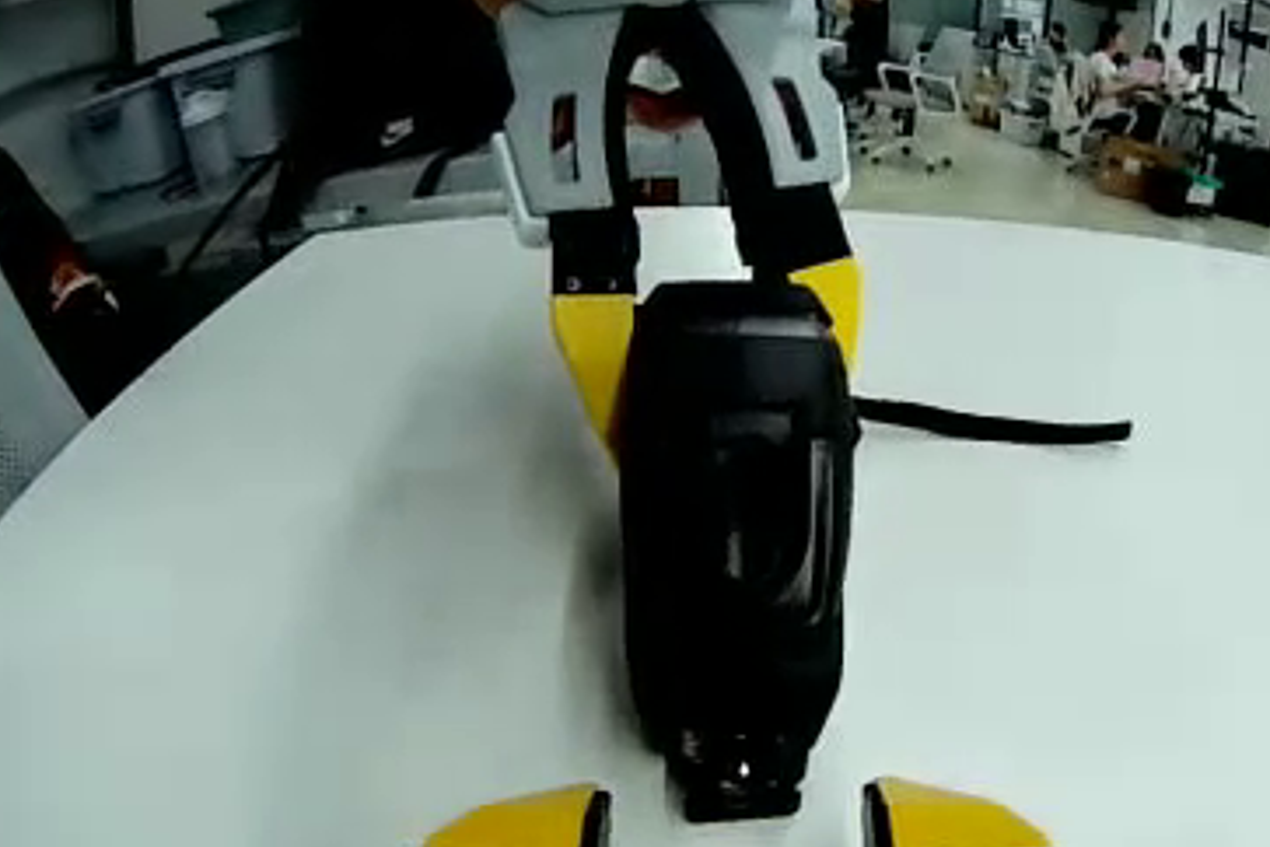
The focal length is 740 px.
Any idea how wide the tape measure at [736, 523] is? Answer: 4.5 cm
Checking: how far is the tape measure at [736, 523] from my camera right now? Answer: 13.1 cm
